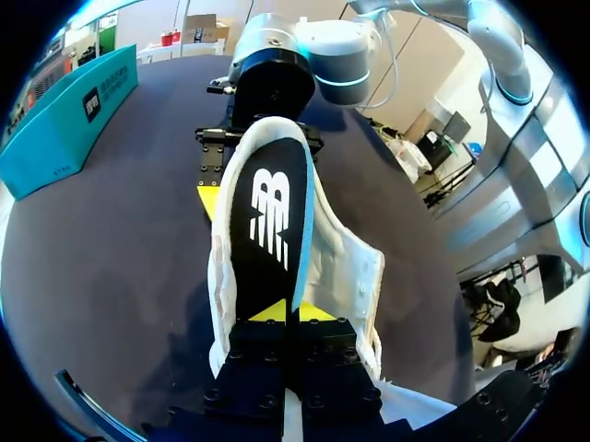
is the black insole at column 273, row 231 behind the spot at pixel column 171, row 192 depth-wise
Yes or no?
no
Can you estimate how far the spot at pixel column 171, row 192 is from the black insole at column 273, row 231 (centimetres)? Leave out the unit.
16.8
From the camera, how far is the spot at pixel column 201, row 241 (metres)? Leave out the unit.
0.184
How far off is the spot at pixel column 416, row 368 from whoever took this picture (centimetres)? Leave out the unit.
17.0
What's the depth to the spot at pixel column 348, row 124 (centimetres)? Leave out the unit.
40.9
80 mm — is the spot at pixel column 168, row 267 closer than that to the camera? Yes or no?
no
